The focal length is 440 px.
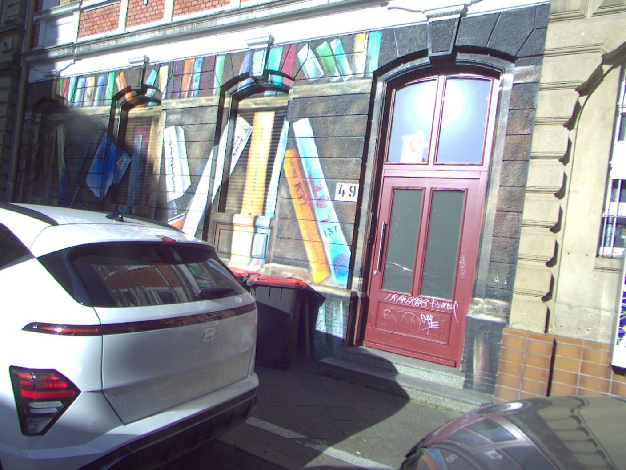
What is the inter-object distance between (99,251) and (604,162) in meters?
4.75

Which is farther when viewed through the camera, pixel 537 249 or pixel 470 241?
pixel 470 241

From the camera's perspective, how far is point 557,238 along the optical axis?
458 centimetres

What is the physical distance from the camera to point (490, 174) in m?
5.20

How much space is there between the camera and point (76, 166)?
27.2ft

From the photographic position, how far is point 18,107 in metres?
9.21

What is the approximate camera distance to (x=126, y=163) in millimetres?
8089

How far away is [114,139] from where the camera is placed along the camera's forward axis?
805 cm

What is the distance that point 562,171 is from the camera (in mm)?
4619

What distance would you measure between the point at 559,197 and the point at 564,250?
1.72 feet

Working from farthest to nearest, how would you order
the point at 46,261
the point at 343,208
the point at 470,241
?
the point at 343,208, the point at 470,241, the point at 46,261

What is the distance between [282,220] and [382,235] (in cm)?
137

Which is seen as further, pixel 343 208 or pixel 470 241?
pixel 343 208

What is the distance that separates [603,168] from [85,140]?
8.17m

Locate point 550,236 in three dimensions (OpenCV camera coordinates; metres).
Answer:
(2.35, 0.02, 4.63)

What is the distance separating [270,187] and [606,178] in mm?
4030

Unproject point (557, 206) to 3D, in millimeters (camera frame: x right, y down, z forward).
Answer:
(2392, -260, 4585)

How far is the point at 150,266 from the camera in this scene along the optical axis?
7.91 feet

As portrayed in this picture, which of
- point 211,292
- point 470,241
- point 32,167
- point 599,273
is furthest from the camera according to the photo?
point 32,167

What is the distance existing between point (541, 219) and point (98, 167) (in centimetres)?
726

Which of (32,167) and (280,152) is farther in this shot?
(32,167)

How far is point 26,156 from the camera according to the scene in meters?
9.12

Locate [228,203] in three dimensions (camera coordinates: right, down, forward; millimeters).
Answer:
(-1355, -484, 6918)
